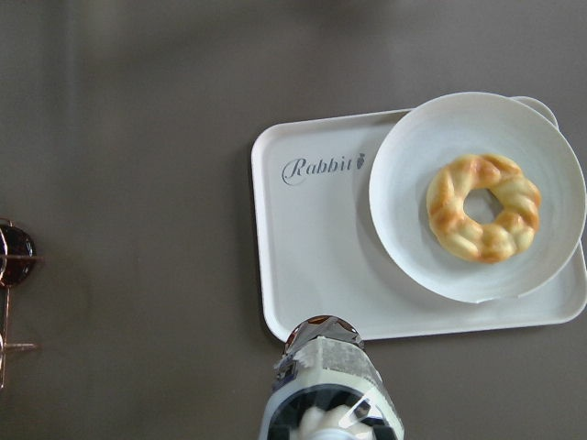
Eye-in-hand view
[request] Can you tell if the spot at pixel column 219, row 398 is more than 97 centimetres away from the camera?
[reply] Nope
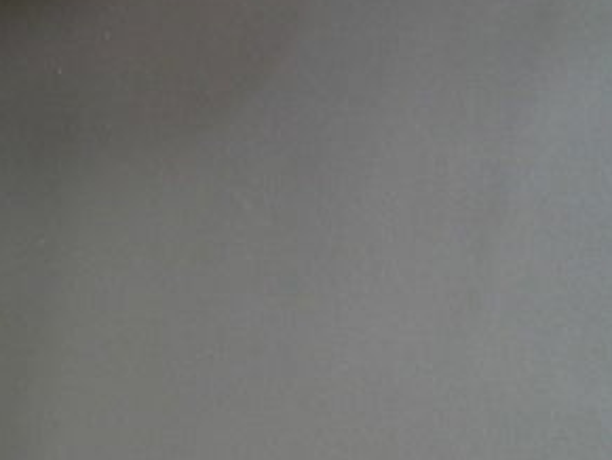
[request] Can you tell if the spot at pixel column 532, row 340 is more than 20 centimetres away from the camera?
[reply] Yep
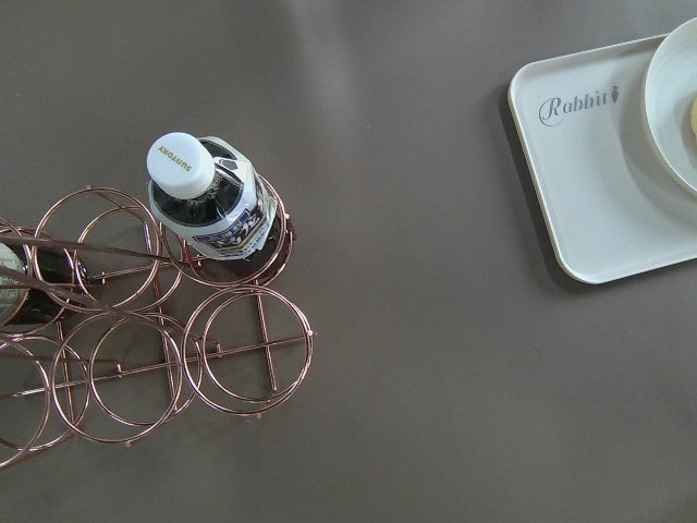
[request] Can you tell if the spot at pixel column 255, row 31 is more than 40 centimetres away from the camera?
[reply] Yep
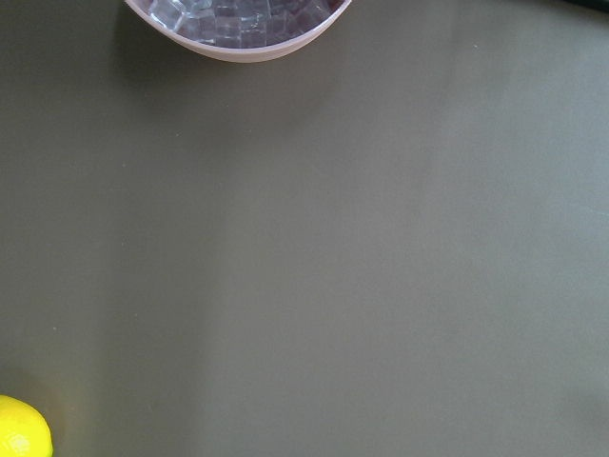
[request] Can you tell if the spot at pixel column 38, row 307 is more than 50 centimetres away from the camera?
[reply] Nope
